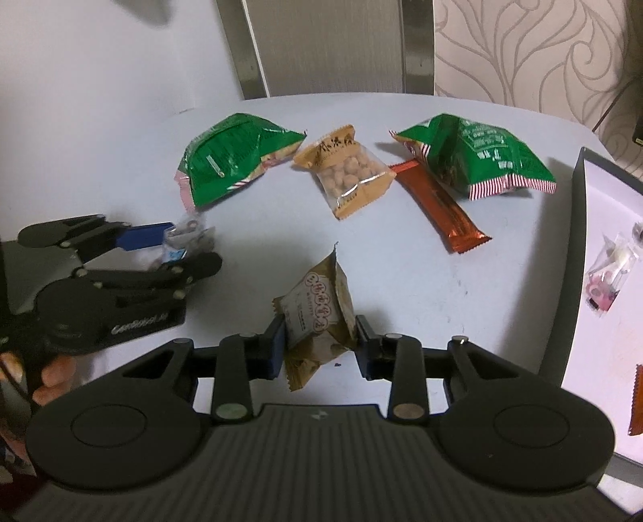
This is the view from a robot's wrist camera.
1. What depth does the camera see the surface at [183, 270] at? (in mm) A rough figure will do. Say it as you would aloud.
One hundred seventy-four millimetres.
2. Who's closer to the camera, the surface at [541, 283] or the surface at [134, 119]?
The surface at [541, 283].
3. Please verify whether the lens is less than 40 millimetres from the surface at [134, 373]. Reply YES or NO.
NO.
